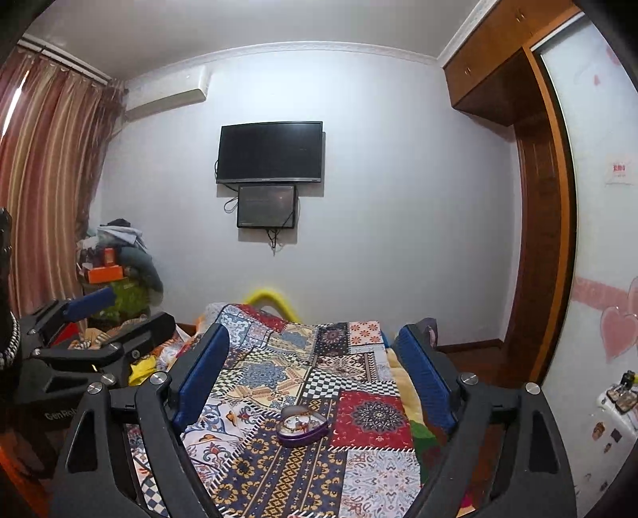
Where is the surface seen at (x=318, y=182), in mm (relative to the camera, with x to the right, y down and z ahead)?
(46, -547, 1606)

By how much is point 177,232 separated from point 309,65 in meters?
1.678

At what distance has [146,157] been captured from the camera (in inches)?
63.44

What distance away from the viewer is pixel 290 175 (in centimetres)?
153.9

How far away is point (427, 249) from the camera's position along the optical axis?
64.59 inches

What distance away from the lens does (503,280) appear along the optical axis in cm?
165.2

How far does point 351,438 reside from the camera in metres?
0.376

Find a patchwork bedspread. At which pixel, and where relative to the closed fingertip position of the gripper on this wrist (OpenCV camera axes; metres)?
(359, 418), offset (0.099, 0.286, 0.303)

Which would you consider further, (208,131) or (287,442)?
(208,131)

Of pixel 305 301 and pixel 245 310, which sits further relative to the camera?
pixel 305 301

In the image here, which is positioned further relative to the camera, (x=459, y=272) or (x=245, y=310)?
(x=459, y=272)

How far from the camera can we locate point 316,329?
1.076 m

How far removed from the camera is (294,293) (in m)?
1.718

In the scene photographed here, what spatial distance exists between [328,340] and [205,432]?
675 millimetres

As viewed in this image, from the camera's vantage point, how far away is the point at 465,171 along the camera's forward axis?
60.69 inches

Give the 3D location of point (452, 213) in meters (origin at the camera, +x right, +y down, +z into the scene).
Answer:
(1.055, -0.374, 1.594)

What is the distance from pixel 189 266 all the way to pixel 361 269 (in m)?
1.274

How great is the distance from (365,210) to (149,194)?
170.6 centimetres
